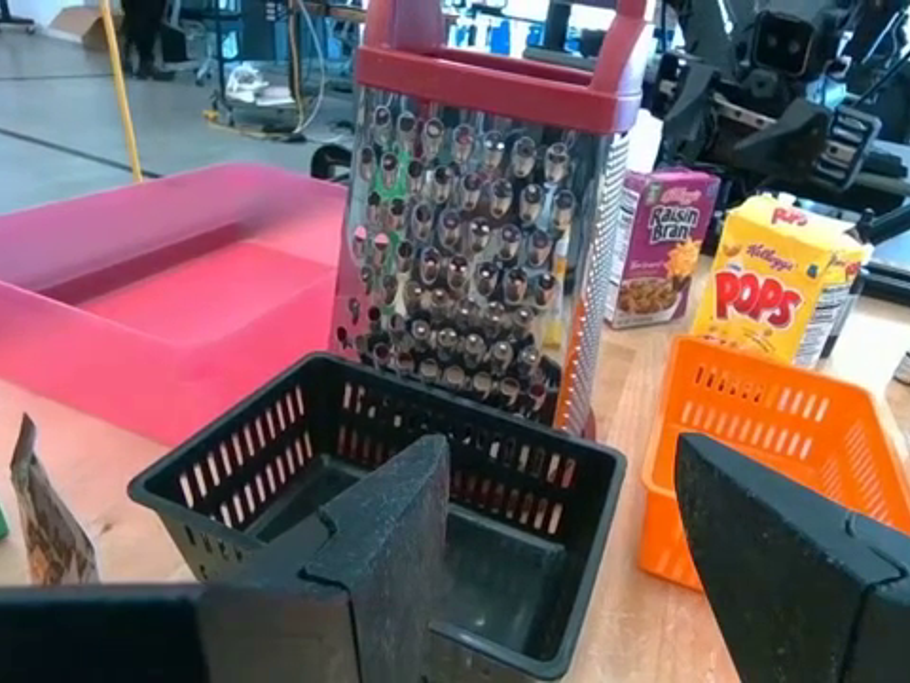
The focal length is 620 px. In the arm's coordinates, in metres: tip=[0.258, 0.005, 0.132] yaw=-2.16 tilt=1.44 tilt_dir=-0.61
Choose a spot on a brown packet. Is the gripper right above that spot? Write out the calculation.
Brown packet: pixel (61, 553)
Where the gripper would land: below the picture
Gap right in the picture ~ -0.088 m
Gap up in the picture ~ -0.006 m, after correcting for the viewing angle (in raw pixels, the point is above the landing spot)
Picture right, in the arm's axes = (cos(yaw), sin(yaw)) = (cos(-2.16), sin(-2.16)) = (-0.556, -0.831)
Picture up, in the arm's axes = (-sin(yaw), cos(yaw)) = (0.831, -0.556)
Move = gap right * picture right + gap up * picture up = -0.088 * (-0.556, -0.831) + (-0.006) * (0.831, -0.556) = (0.044, 0.076) m
Goal = tip + move = (0.258, 0.005) + (0.044, 0.076) = (0.302, 0.081) m
Length of the move = sqrt(0.044**2 + 0.076**2) = 0.088 m
Lined up (within 0.02 m)? 0.088 >= 0.02, so no
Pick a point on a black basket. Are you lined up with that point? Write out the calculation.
Black basket: pixel (338, 414)
Where the gripper would land: below the picture
Gap right in the picture ~ -0.071 m
Gap up in the picture ~ 0.161 m
Picture right, in the arm's axes = (cos(yaw), sin(yaw)) = (cos(-2.16), sin(-2.16)) = (-0.556, -0.831)
Picture up, in the arm's axes = (-sin(yaw), cos(yaw)) = (0.831, -0.556)
Move = gap right * picture right + gap up * picture up = -0.071 * (-0.556, -0.831) + 0.161 * (0.831, -0.556) = (0.173, -0.031) m
Goal = tip + move = (0.258, 0.005) + (0.173, -0.031) = (0.431, -0.026) m
Length of the move = sqrt(0.173**2 + (-0.031)**2) = 0.176 m
Lined up (within 0.02 m)? 0.176 >= 0.02, so no
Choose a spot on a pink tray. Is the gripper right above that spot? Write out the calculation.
Pink tray: pixel (131, 296)
Where the gripper would land: below the picture
Gap right in the picture ~ -0.244 m
Gap up in the picture ~ 0.297 m
Picture right, in the arm's axes = (cos(yaw), sin(yaw)) = (cos(-2.16), sin(-2.16)) = (-0.556, -0.831)
Picture up, in the arm's axes = (-sin(yaw), cos(yaw)) = (0.831, -0.556)
Move = gap right * picture right + gap up * picture up = -0.244 * (-0.556, -0.831) + 0.297 * (0.831, -0.556) = (0.382, 0.038) m
Goal = tip + move = (0.258, 0.005) + (0.382, 0.038) = (0.640, 0.043) m
Length of the move = sqrt(0.382**2 + 0.038**2) = 0.384 m
Lined up (within 0.02 m)? 0.384 >= 0.02, so no
